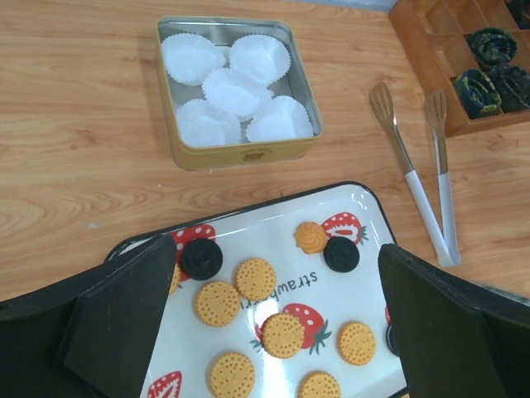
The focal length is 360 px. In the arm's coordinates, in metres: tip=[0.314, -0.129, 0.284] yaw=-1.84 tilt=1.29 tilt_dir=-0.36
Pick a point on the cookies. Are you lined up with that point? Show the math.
Cookies: at (283, 335)
Going straight down, the gripper lands at: (202, 311)
Gap right in the image ~ 0.092 m
Gap up in the image ~ -0.020 m
Image right, in the arm's axes = (cos(yaw), sin(yaw)) = (cos(-1.84), sin(-1.84)) = (-0.266, -0.964)
Image up, in the arm's axes = (-sin(yaw), cos(yaw)) = (0.964, -0.266)
Move = gap right * image right + gap up * image up = 0.092 * (-0.266, -0.964) + (-0.020) * (0.964, -0.266) = (-0.044, -0.083) m
Goal = tip + move = (0.314, -0.129) + (-0.044, -0.083) = (0.270, -0.212) m
Length of the move = sqrt((-0.044)**2 + (-0.083)**2) = 0.094 m
Lined up (within 0.02 m)? 0.094 >= 0.02, so no
